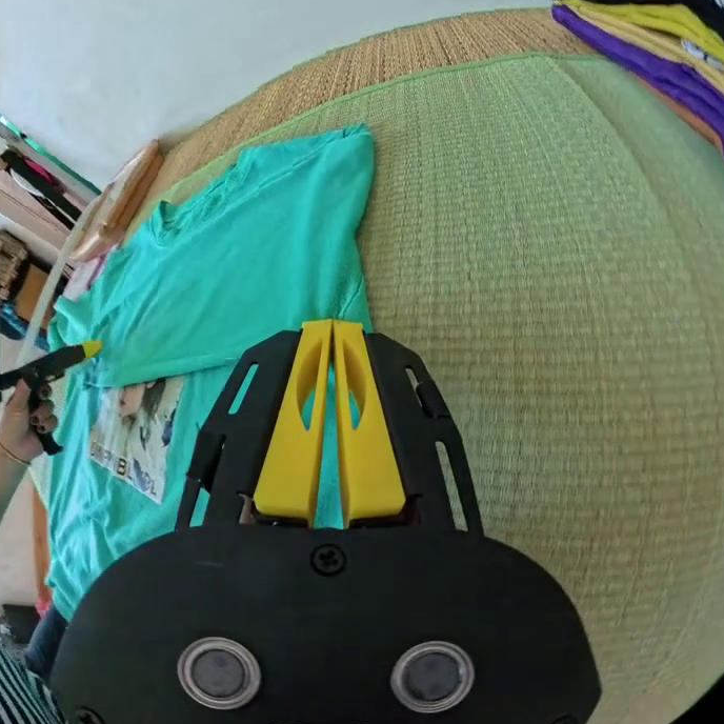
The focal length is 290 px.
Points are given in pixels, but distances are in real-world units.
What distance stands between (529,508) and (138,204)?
95.5 centimetres

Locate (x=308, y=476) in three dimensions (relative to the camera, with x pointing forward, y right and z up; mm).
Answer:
(67, -12, -27)

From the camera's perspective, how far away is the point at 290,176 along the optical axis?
29.1 centimetres

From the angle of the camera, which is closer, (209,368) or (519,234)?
(519,234)

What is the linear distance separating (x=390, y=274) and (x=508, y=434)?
0.137 m

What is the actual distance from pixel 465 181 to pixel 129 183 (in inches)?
32.67

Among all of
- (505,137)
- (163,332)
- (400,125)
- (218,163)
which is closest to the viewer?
(505,137)

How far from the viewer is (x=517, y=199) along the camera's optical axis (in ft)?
0.610

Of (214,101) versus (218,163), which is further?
(214,101)

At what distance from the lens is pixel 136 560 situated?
39 millimetres

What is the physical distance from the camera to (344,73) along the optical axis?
35.0cm

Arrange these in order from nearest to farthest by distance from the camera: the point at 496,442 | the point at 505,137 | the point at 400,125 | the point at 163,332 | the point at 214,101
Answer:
1. the point at 496,442
2. the point at 505,137
3. the point at 400,125
4. the point at 163,332
5. the point at 214,101

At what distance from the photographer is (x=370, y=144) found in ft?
0.820

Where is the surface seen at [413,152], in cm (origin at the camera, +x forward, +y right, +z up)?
(24.0, 5.6, 20.3)

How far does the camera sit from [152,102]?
1.543 ft

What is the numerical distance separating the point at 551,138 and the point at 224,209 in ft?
1.285

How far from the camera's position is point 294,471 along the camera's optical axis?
6.7cm

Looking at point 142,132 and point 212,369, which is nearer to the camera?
point 212,369

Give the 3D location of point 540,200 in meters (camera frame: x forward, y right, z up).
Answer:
(0.177, 0.138, 0.115)

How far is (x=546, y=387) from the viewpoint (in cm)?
15.0

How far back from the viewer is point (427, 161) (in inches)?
9.02

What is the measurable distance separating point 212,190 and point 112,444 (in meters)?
0.412

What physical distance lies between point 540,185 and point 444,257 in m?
0.102
